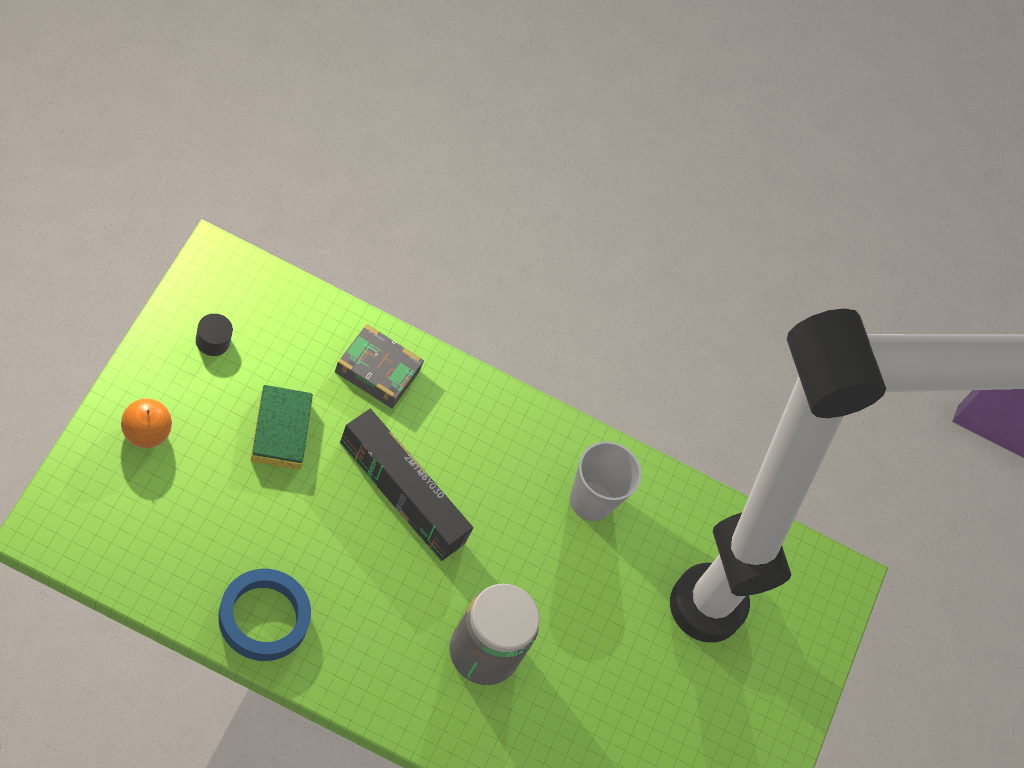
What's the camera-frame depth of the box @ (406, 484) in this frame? 2.40 m
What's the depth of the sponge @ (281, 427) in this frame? 2.43 m
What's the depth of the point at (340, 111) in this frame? 3.60 m
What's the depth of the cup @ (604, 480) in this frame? 2.51 m
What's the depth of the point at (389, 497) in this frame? 2.44 m
